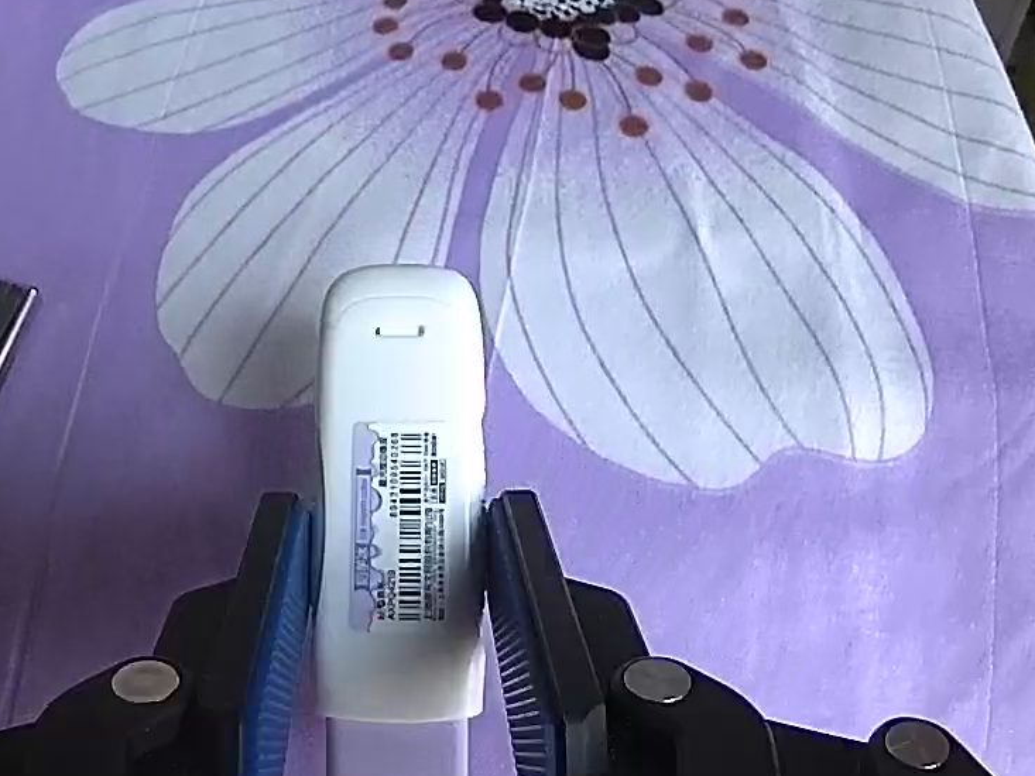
If you measured the barcode label at pixel (401, 490) with a tape, what would you get along its longest side? Answer: around 2.7 cm
Hey, how wide's the barcode label at pixel (401, 490)? Answer: I'd say 1.3 cm.
distance from camera to the barcode label at pixel (401, 490)? Answer: About 11.5 cm.
